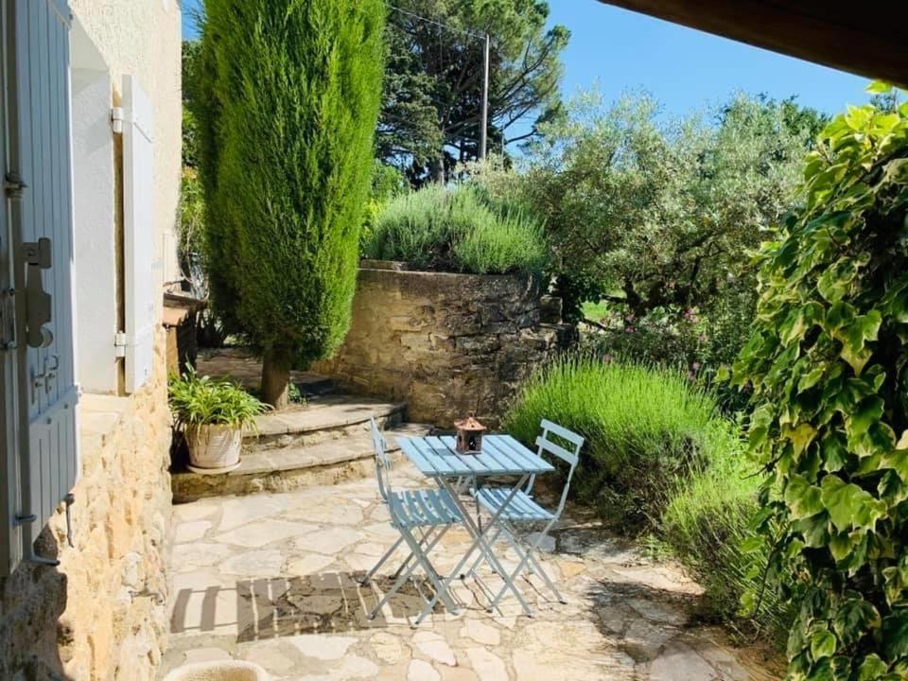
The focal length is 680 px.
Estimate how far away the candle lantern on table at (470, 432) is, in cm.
398.4
